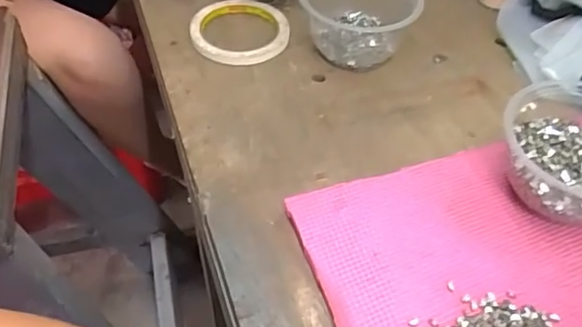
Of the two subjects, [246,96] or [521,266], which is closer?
[521,266]

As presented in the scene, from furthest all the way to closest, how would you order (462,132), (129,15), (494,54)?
(129,15) > (494,54) > (462,132)

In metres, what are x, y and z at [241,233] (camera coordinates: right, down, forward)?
(-0.036, 0.051, 0.411)

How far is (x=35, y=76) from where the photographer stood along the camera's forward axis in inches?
27.26

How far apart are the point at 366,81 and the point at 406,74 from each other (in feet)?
0.137

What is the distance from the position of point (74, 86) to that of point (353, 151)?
1.446ft

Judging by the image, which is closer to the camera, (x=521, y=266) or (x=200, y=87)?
(x=521, y=266)

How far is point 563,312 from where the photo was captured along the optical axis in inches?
14.24

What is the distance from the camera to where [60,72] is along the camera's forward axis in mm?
718

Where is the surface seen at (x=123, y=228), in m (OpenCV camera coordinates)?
(-0.296, 0.114, 1.002)

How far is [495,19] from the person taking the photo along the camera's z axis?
584mm

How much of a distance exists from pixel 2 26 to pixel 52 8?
0.132 meters

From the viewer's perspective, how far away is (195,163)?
45.1 cm

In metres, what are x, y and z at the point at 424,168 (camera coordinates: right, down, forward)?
(0.108, 0.004, 0.441)

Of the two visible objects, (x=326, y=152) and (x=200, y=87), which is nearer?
(x=326, y=152)

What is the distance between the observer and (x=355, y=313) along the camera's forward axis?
36.1 cm

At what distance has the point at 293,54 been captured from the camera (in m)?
0.536

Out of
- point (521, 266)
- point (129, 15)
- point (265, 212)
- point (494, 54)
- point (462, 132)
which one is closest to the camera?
point (521, 266)

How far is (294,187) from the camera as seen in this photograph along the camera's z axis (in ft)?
1.448

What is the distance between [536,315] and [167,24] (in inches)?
16.76

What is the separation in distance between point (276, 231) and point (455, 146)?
183 mm

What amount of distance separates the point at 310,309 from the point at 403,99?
224 millimetres

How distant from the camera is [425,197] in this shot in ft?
1.379
